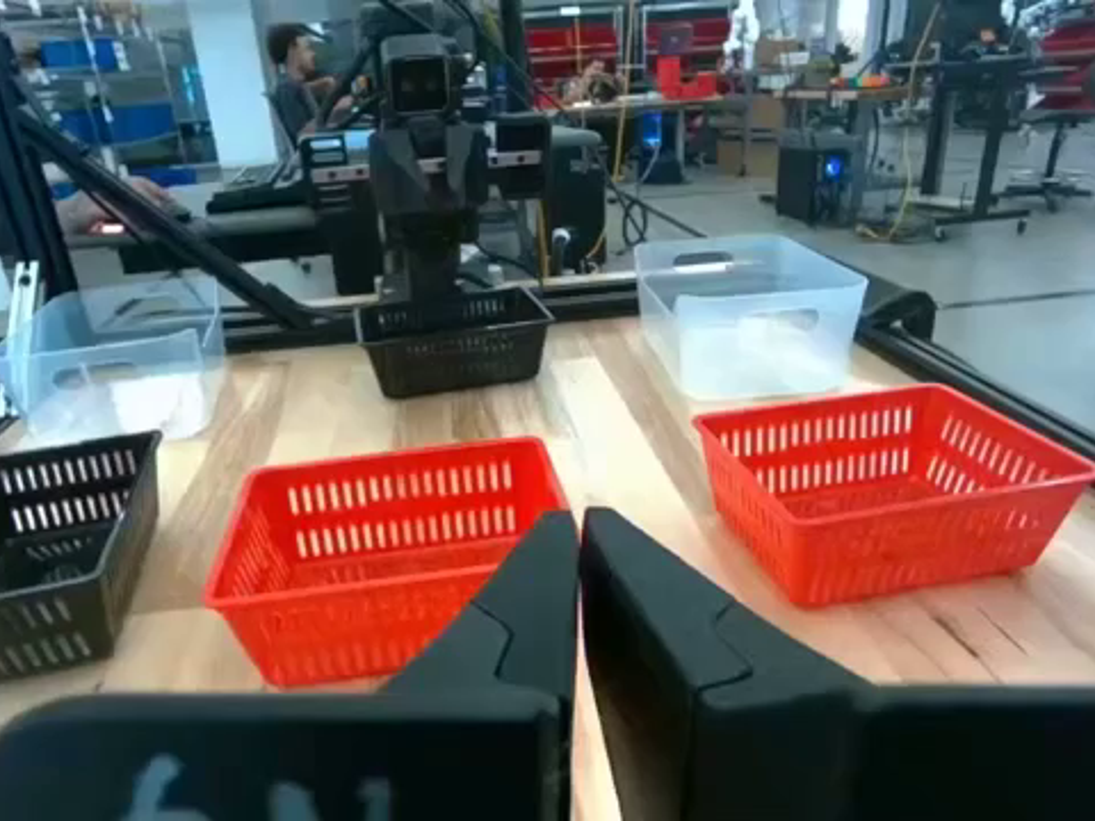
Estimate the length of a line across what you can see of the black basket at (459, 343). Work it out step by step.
Real size: about 14.0 cm
Edge pixels: (371, 353), (545, 329)
Size in the image = sqrt((545 - 371)^2 + (353 - 329)^2) = 176 px
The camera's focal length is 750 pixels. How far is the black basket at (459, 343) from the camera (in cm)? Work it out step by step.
Depth = focal length * real size / size in the image = 750 * 14.0 / 176 = 59.7 cm
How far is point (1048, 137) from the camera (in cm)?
437.3
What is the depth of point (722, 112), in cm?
429.7
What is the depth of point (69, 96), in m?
3.46
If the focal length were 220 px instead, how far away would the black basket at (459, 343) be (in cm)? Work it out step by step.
Depth = focal length * real size / size in the image = 220 * 14.0 / 176 = 17.5 cm
